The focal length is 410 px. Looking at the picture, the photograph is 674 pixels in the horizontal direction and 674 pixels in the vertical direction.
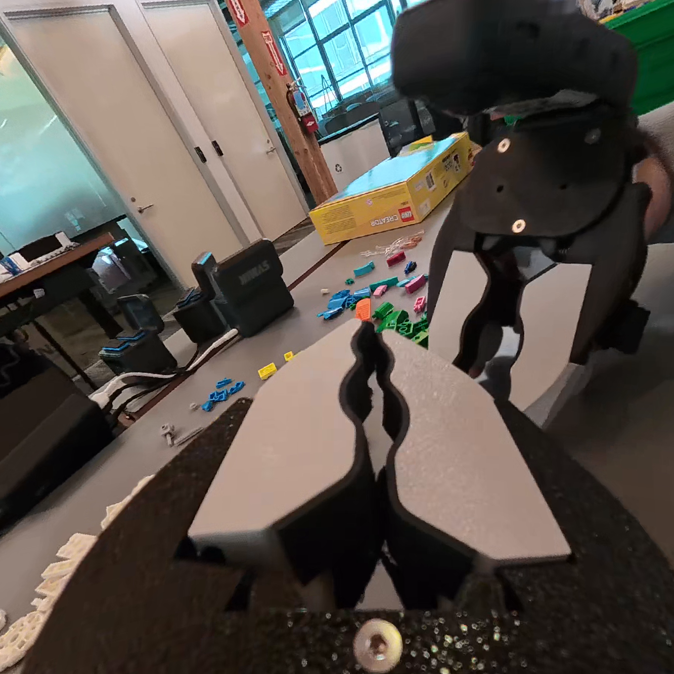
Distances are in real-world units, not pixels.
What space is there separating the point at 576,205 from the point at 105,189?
14.607 ft

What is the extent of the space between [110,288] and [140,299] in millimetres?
4014

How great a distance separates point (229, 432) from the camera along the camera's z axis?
0.283 feet

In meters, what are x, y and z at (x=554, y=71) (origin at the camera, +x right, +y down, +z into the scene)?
(0.073, -0.087, 0.134)

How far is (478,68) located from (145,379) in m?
0.447

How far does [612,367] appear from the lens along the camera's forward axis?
20.4 centimetres

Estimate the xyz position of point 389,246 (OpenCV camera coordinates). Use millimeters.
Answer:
(75, -118, 552)

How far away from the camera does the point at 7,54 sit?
3447 millimetres

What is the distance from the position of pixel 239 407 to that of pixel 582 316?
139 mm

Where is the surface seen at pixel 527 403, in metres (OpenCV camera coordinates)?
(0.083, 0.029, 0.168)

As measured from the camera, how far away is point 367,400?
0.382ft

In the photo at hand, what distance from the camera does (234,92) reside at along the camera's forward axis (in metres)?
4.863

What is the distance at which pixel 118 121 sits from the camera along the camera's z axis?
12.959 ft

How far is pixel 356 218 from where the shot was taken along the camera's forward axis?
0.645 meters

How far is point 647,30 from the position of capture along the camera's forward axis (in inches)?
16.51

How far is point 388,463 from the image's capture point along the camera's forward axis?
0.077 metres
